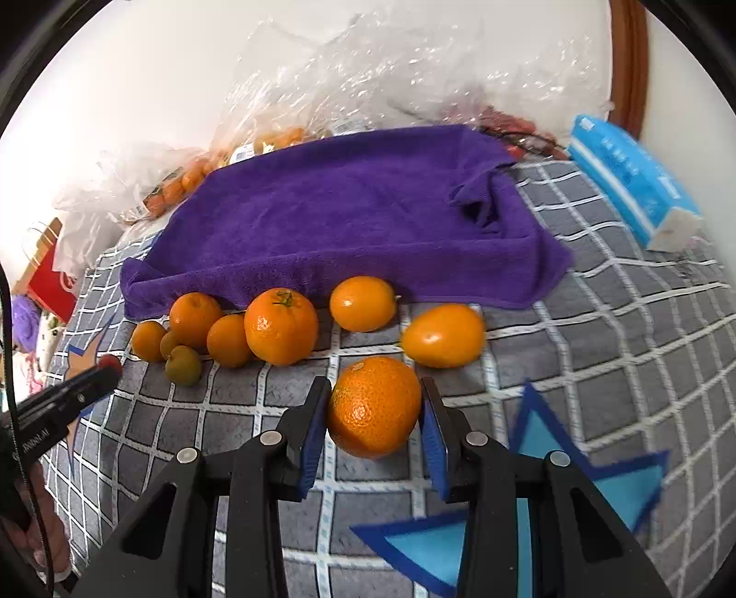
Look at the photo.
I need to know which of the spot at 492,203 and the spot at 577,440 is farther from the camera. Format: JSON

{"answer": "spot at 492,203"}

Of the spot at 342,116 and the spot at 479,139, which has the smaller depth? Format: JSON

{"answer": "spot at 479,139"}

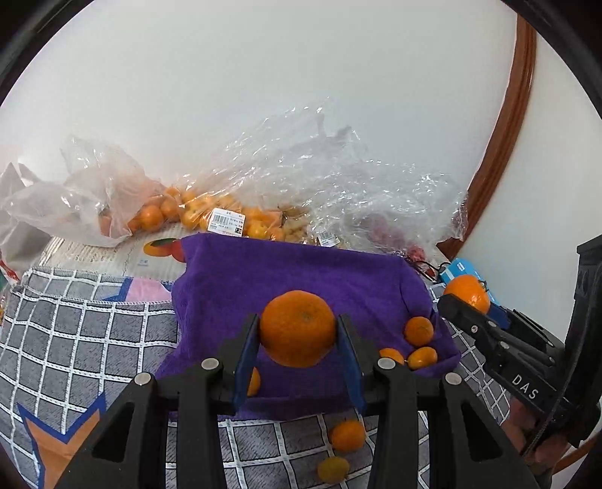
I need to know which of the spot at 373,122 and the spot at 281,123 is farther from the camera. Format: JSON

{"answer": "spot at 373,122"}

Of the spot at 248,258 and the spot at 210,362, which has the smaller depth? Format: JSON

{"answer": "spot at 210,362"}

